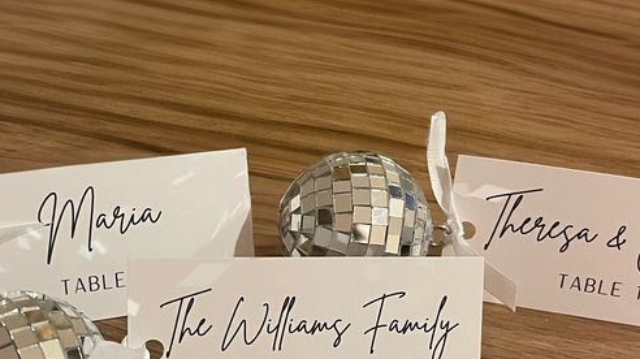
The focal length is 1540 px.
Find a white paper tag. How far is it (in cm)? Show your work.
Position in the image: (307, 344)
Opposite edges: (130, 338), (479, 344)
Apparent span = sqrt((479 - 130)^2 + (344 - 338)^2) = 349 px
True span: about 9.1 cm
Depth = focal length * true span / apparent span = 1540 * 9.1 / 349 = 40.2 cm
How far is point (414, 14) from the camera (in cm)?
53.9
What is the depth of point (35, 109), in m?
0.492
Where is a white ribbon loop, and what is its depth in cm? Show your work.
Position in the image: (454, 219)
Opposite edges: (433, 115), (511, 310)
Apparent span = sqrt((511 - 433)^2 + (310 - 115)^2) = 210 px
True span: about 5.9 cm
Depth = focal length * true span / apparent span = 1540 * 5.9 / 210 = 43.3 cm
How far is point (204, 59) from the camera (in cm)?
51.7
